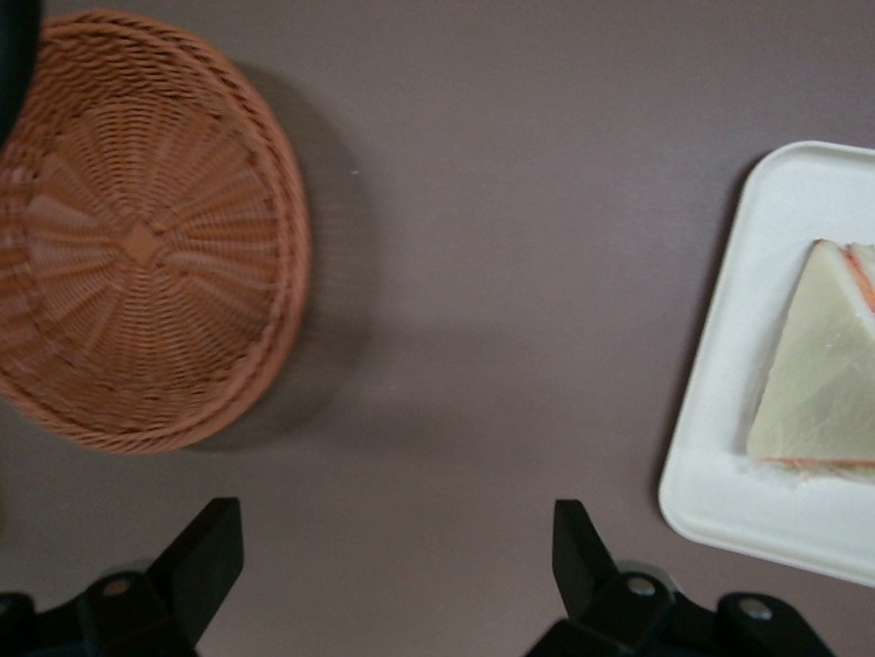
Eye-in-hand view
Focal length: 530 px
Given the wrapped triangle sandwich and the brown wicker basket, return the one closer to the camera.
Going with the wrapped triangle sandwich.
